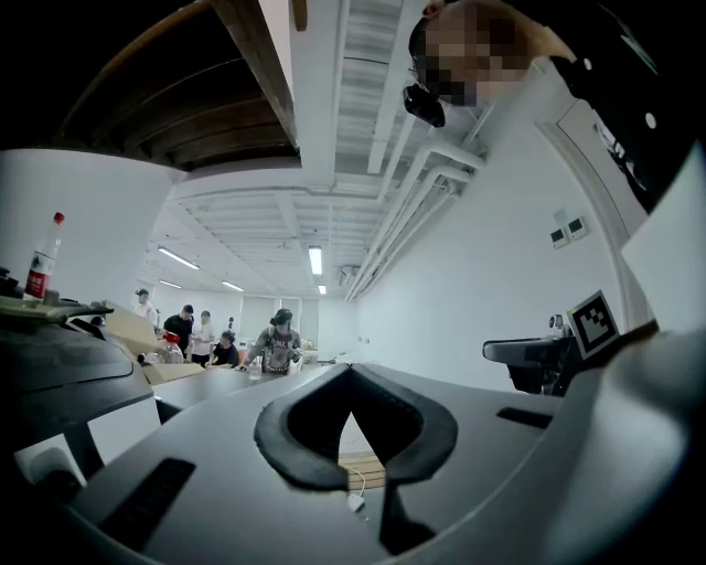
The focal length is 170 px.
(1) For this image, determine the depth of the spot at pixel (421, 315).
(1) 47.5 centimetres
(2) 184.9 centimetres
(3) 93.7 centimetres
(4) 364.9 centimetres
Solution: (2)
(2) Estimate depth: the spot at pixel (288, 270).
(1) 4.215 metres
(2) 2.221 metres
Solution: (1)
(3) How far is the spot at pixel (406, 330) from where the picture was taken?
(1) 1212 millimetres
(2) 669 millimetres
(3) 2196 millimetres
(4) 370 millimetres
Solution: (3)
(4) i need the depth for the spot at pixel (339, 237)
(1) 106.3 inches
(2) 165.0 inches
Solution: (1)
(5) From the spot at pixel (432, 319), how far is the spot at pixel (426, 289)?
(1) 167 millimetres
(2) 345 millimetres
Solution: (2)
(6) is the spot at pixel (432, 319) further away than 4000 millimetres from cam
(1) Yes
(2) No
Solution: (2)
